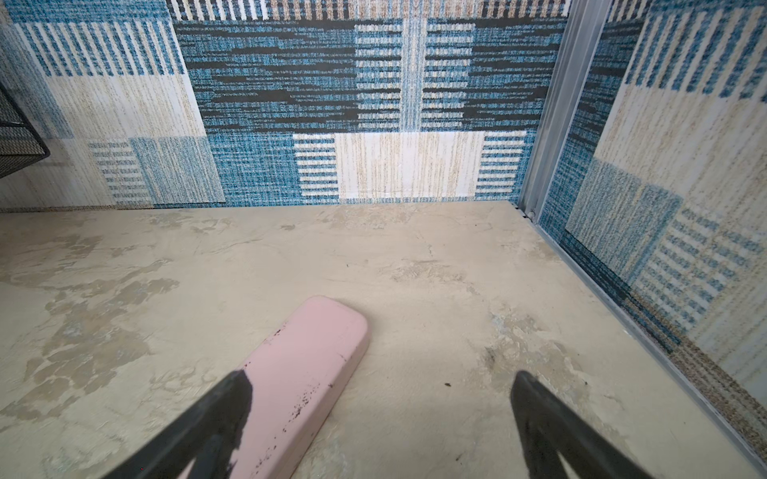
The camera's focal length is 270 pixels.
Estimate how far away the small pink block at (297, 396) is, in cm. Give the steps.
Actual span ≈ 7.2 cm
Edges: (243, 364), (327, 415)
Span in pixels = √((327 - 243)² + (415 - 364)²) = 98 px
Depth = focal length · actual span / span in pixels = 270 · 7.2 / 98 = 19.8 cm
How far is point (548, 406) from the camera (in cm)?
7.7
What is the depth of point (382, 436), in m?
0.191
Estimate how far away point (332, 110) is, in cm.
43.7
